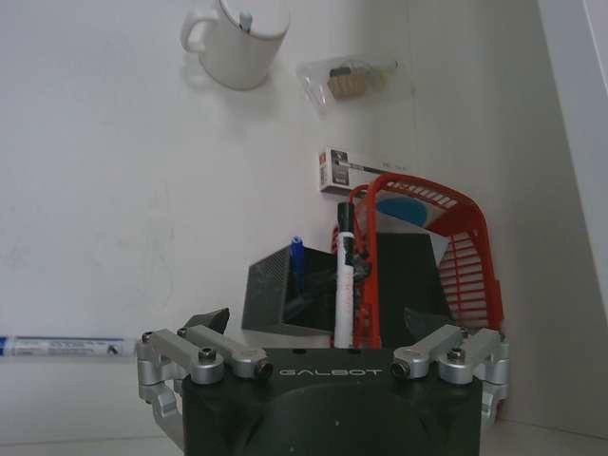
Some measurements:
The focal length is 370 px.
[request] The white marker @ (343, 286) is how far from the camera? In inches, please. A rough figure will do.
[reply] 13 in
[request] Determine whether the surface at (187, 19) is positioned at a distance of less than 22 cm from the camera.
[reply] no
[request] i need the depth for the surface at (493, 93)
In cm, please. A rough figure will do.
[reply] 48 cm
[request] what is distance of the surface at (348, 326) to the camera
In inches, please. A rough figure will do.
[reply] 13 in
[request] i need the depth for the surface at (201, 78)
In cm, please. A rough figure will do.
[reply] 46 cm
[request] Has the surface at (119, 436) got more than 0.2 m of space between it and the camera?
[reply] yes
